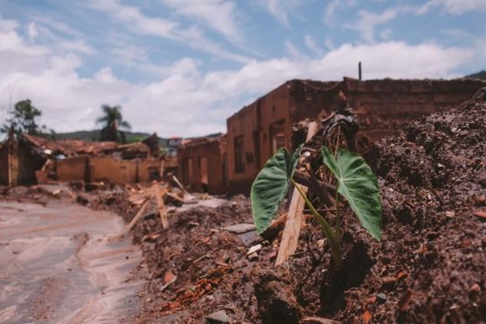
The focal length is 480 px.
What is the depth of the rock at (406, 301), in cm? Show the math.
Endpoints: (412, 290), (400, 309)
Physical size ~ 13.8 cm
Size in pixels = sqrt((412 - 400)**2 + (309 - 290)**2) = 22 px
Depth = focal length * physical size / size in pixels = 480 * 13.8 / 22 = 301.1 cm
